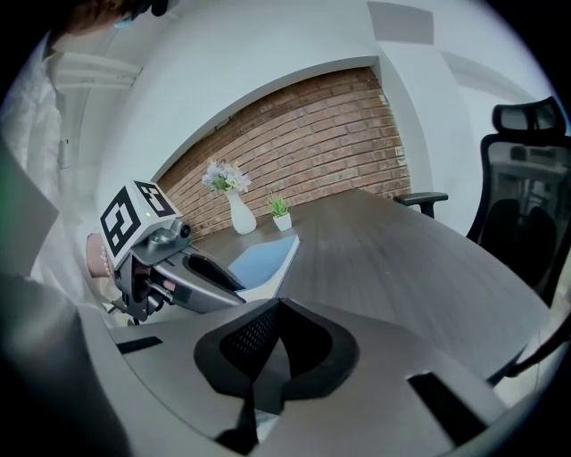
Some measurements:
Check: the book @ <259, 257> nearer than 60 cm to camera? yep
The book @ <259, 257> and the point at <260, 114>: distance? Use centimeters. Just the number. 84.6
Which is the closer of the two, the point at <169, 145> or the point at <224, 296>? point at <224, 296>
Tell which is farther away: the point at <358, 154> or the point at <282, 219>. point at <358, 154>
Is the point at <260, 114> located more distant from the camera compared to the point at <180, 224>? yep
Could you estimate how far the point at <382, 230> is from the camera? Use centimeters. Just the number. 22.9
